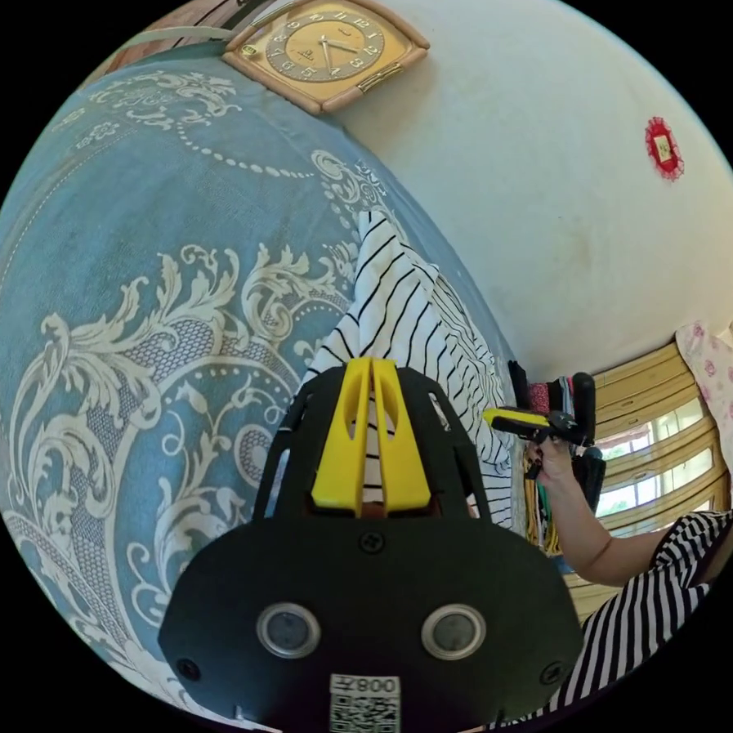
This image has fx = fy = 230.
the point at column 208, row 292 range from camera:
12cm.
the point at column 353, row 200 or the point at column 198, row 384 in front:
The point at column 198, row 384.
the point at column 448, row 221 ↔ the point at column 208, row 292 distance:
80cm.
